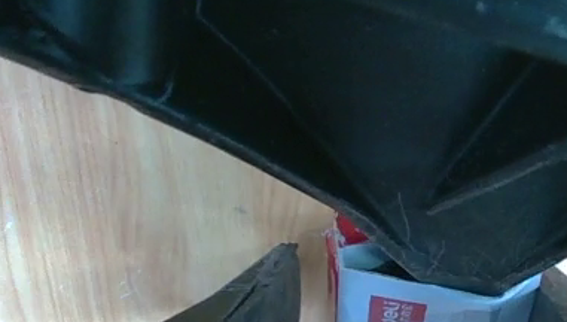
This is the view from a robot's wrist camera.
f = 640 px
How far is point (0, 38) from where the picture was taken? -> About 0.046 m.
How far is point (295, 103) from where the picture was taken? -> About 0.067 m.
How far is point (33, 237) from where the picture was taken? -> About 0.160 m.
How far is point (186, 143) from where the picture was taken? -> About 0.153 m.
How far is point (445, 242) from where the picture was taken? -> About 0.086 m.
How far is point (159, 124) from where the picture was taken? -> About 0.153 m.
